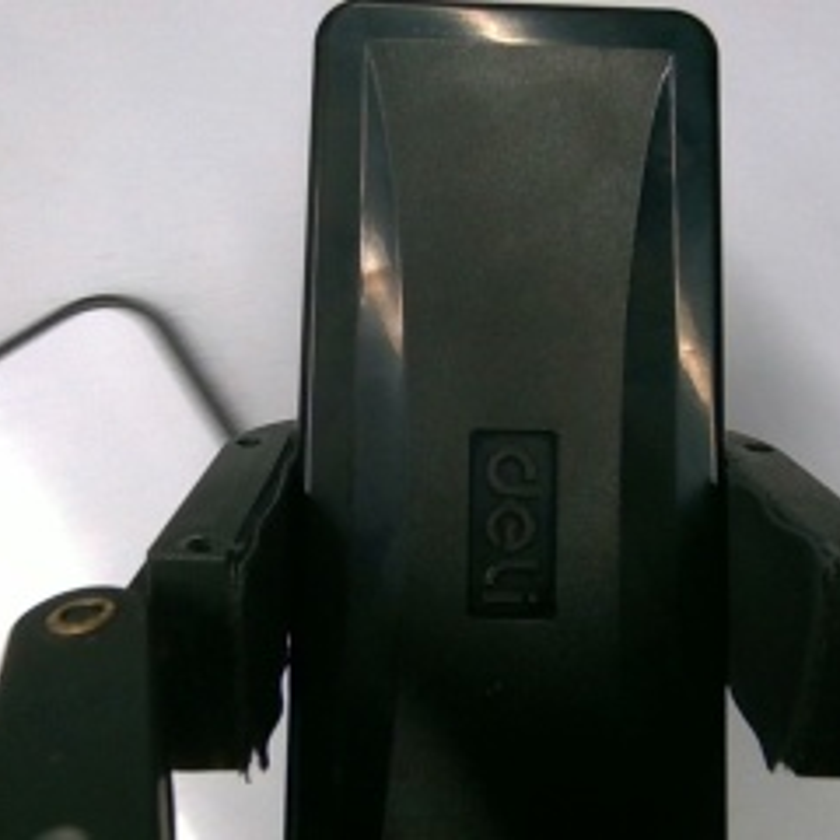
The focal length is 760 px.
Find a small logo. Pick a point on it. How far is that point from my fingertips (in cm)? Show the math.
Where the fingertips would meet: at (475, 464), depth ≈ 11.2 cm
Small logo: at (512, 456), depth ≈ 7.6 cm
Ahead = object depth - fingertip depth = 7.6 - 11.2 = -3.6 cm
Right of the fingertips ≈ 0.1 cm
Down from the fingertips ≈ -0.3 cm
Total distance = sqrt(ahead^2 + right^2 + down^2) = sqrt((-3.6)^2 + 0.1^2 + (-0.3)^2) = 3.6 cm
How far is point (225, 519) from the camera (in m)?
0.069
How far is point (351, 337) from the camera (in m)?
0.078
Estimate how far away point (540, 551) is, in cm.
7.6
